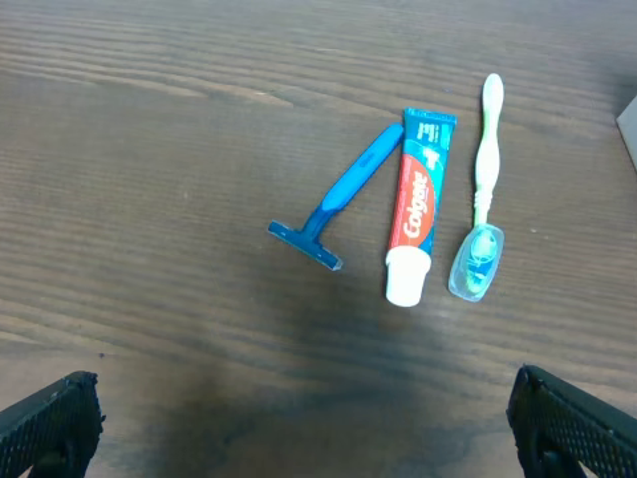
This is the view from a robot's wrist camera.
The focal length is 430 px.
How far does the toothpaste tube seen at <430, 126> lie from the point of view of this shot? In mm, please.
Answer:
around 274mm
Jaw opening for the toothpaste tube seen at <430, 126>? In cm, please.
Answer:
around 2.1cm
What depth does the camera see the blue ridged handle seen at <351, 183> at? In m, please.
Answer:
around 0.237m
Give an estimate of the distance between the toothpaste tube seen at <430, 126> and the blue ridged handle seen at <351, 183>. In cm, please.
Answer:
around 7.8cm
